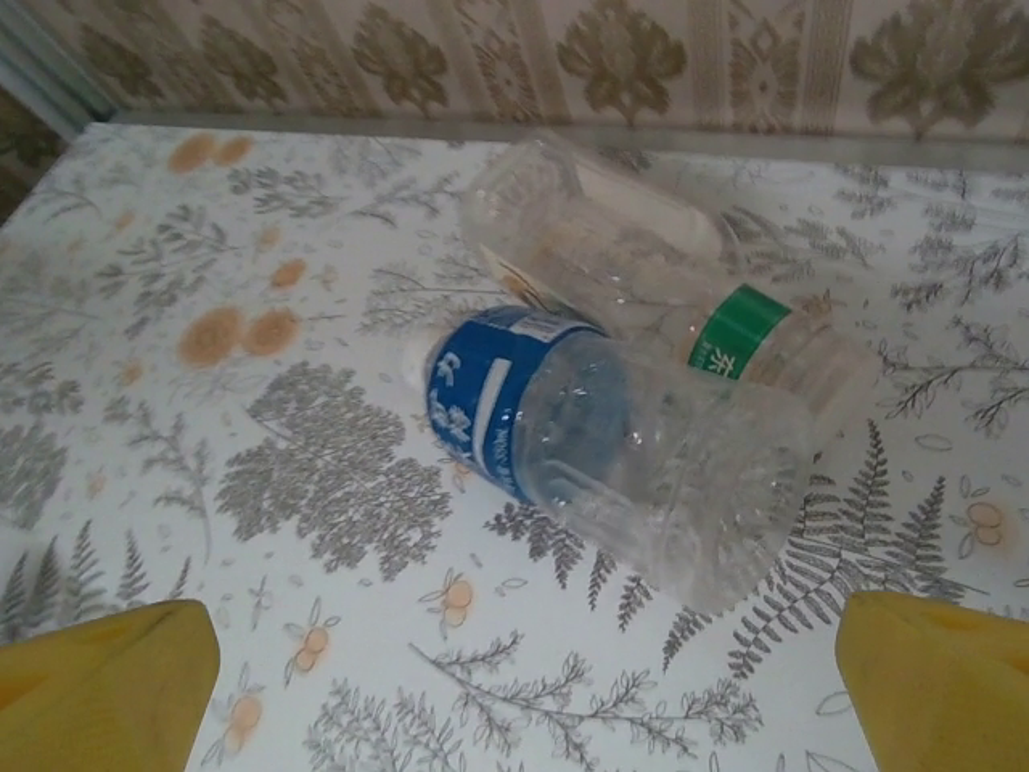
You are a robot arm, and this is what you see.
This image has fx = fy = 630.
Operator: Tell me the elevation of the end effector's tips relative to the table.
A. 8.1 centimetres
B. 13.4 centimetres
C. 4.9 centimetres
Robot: B.
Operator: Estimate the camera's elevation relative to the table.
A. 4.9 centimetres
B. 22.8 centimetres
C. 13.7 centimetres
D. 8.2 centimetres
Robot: B.
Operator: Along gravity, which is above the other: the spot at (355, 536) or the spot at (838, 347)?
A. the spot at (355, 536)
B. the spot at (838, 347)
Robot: B.
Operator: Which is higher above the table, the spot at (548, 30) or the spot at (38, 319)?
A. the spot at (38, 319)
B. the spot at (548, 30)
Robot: B.
